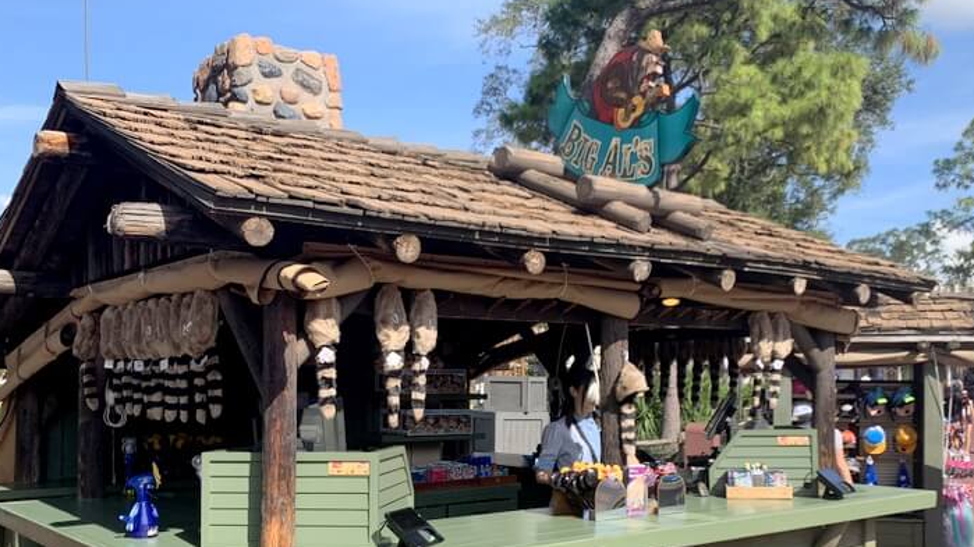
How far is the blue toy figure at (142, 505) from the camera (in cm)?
516.0
